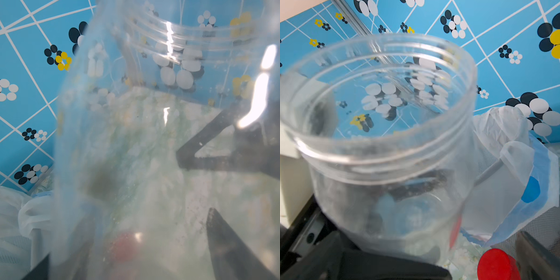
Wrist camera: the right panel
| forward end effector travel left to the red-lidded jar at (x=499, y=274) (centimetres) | 10.8 |
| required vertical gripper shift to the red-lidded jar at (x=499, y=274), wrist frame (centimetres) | down by 22.5 |
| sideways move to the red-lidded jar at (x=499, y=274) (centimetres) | right by 12.1 |
